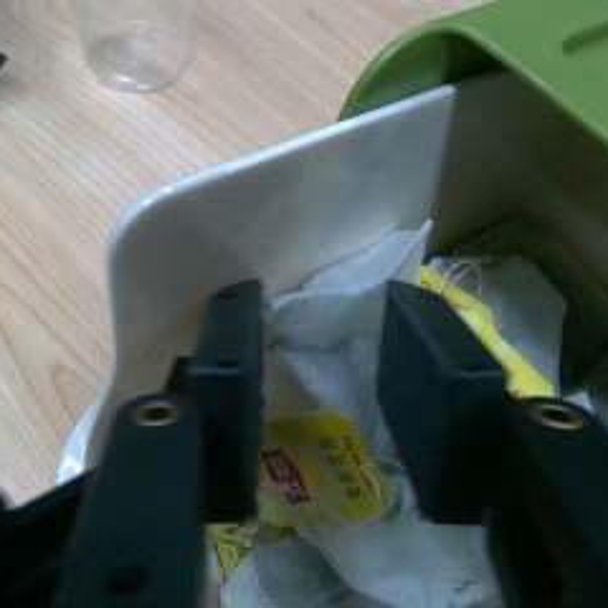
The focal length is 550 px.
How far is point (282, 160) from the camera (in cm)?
7.5
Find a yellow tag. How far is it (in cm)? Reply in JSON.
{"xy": [323, 480], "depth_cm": 11.1}
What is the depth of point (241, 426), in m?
0.069
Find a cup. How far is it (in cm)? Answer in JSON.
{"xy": [133, 31], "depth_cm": 23.1}
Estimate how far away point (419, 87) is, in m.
0.091
